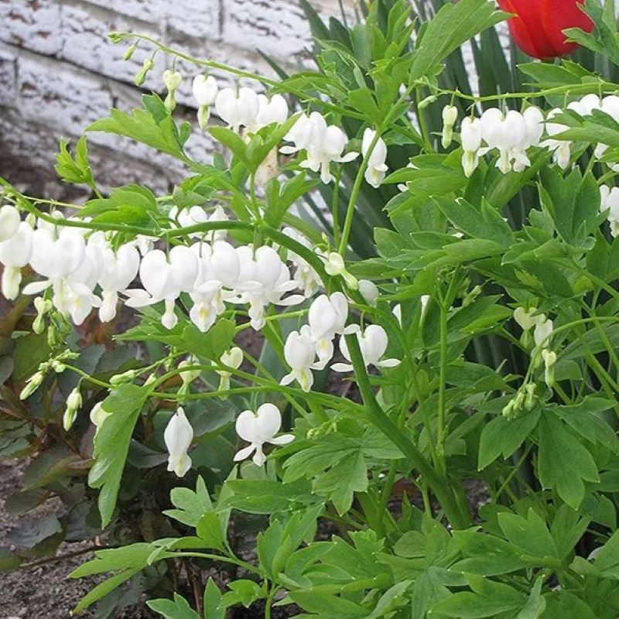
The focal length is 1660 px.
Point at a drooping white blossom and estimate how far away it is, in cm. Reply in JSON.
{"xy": [165, 280], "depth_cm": 71.0}
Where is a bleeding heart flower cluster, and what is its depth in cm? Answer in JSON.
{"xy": [323, 337], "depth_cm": 76.1}
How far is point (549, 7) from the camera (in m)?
0.968
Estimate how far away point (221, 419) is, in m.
1.013
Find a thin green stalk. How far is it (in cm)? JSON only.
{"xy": [404, 442], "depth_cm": 81.1}
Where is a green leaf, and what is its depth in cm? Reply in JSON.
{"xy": [114, 443], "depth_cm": 77.9}
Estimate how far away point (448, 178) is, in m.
0.775
